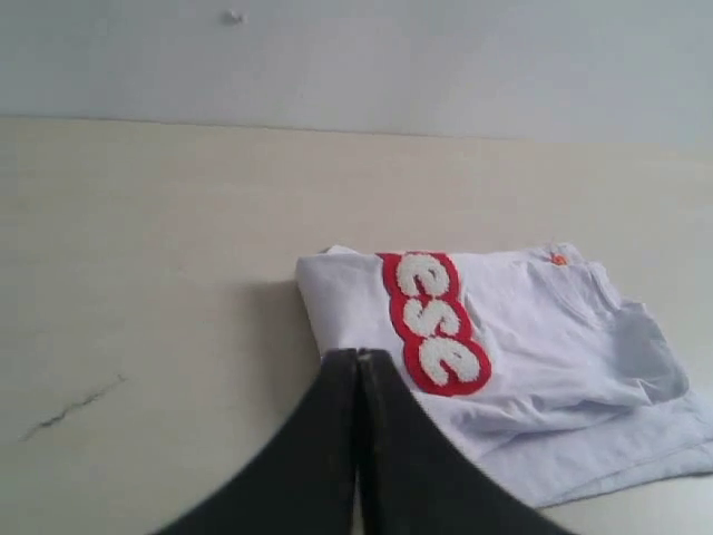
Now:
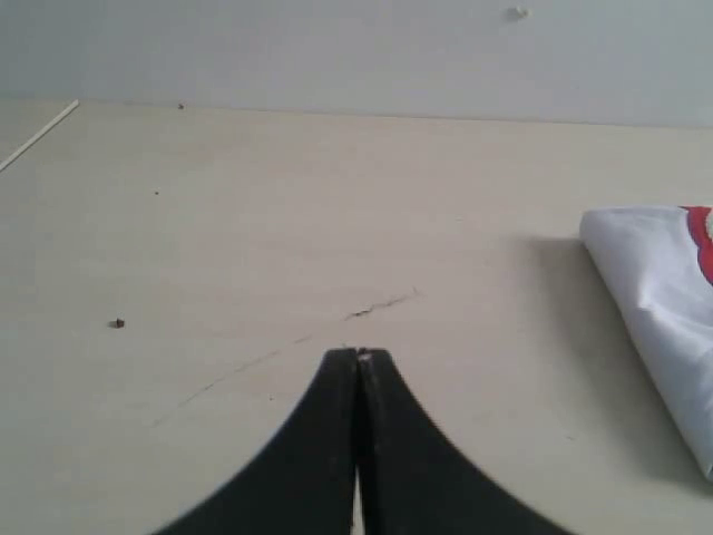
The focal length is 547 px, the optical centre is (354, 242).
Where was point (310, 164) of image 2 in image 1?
out of view
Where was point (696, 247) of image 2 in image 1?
[388, 298]
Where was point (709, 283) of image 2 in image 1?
[398, 336]
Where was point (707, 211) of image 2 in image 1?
[399, 259]
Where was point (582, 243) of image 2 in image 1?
[296, 285]
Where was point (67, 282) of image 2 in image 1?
out of view
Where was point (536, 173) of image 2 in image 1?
[260, 196]
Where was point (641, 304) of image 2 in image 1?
hidden
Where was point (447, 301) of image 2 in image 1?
[155, 383]
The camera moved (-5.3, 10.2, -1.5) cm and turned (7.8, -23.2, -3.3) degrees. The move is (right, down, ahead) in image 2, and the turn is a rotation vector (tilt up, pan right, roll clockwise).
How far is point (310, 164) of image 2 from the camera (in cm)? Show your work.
Same point in image 1: out of view, so can't triangulate
Depth by eye ≈ 56.6 cm
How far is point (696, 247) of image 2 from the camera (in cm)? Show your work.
Same point in image 1: (388, 298)
Lens distortion: small
Without the rotation = (388, 298) rotated by (-7.8, 23.2, 3.3) degrees = (628, 396)
Shift in y = 396 − 247 = 149 px
Pixels from centre = 396 − 242 = 154 px
Depth = (focal length × move down − pixels from centre × move ahead) / shift = (547 × 10.2 − 154 × (-1.5)) / 149 = (5579.4 − (-231)) / 149 = 5810.4 / 149 = 39.0 cm
